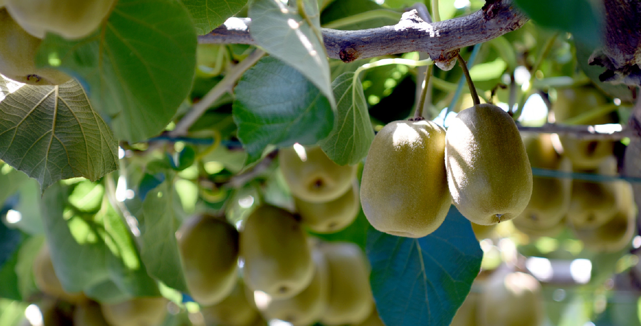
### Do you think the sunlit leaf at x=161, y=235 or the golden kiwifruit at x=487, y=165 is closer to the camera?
the golden kiwifruit

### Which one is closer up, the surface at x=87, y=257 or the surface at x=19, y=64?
the surface at x=19, y=64

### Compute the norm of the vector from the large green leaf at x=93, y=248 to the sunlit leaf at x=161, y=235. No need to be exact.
about 8 centimetres

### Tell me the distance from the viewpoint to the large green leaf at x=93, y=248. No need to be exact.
about 50 centimetres

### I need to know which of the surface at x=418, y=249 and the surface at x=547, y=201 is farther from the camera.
the surface at x=547, y=201

